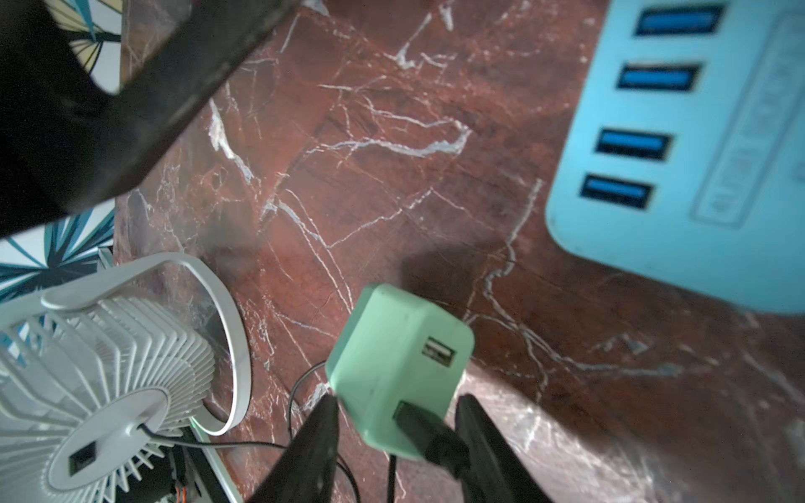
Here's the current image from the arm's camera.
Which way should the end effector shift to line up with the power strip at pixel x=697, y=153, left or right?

Easy: right.

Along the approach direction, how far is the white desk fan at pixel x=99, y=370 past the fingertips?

It's 4.2 centimeters.

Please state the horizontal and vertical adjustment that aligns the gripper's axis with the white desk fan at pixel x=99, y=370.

The in-plane displacement from the gripper axis to the white desk fan at pixel x=99, y=370 amounts to 15.8 centimeters to the left and 3.2 centimeters down.

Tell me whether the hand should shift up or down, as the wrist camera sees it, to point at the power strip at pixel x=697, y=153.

It's up.

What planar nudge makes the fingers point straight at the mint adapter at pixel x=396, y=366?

0.1 centimeters to the left and 1.9 centimeters up to line up with the mint adapter at pixel x=396, y=366.

